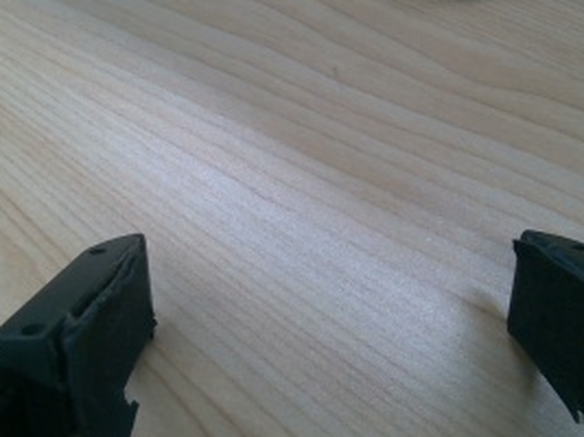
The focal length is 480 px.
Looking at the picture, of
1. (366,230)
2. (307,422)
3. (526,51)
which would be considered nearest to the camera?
(307,422)

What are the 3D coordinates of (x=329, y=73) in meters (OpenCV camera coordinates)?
(0.011, -0.043, 0.142)

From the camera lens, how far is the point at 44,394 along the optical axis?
0.060 meters

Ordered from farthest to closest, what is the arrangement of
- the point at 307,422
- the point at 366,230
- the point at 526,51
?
the point at 526,51
the point at 366,230
the point at 307,422

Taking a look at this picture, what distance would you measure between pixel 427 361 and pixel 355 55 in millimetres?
92

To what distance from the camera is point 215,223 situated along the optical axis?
0.117 meters

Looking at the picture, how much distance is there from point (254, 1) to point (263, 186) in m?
0.073

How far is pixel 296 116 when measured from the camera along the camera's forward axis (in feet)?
0.439

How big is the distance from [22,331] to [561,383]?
81 millimetres

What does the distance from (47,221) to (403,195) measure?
90 millimetres

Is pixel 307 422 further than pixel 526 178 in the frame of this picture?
No

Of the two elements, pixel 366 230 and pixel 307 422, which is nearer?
pixel 307 422

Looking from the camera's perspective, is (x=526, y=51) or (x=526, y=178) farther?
(x=526, y=51)

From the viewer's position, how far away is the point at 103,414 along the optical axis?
0.229 ft

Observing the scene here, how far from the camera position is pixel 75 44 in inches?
5.82

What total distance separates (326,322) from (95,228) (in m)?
0.061

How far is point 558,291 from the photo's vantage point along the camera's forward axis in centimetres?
7.7

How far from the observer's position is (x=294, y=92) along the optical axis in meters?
0.138

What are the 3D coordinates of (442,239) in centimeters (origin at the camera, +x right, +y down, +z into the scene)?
(3.7, 0.5, 11.5)

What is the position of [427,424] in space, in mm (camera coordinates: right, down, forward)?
(28, 42, 95)

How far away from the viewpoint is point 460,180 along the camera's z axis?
0.406 feet

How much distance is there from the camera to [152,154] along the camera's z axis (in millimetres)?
128
